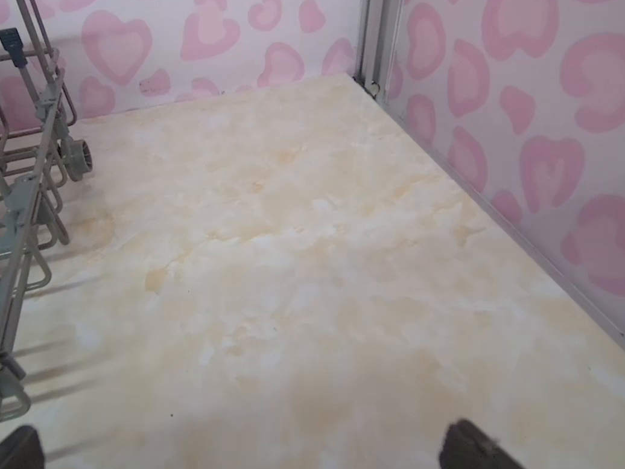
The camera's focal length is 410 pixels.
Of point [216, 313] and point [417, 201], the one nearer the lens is point [216, 313].
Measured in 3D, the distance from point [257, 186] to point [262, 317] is 12.2 cm.
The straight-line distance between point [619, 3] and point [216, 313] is 30.2 cm.
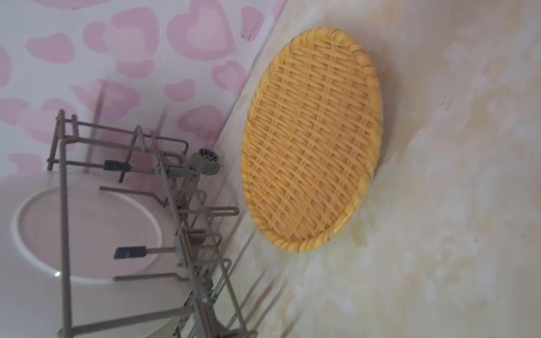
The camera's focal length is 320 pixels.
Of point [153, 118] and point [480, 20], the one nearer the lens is point [480, 20].
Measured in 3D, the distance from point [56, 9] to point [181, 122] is 16.5 cm.
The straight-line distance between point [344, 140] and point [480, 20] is 11.5 cm.
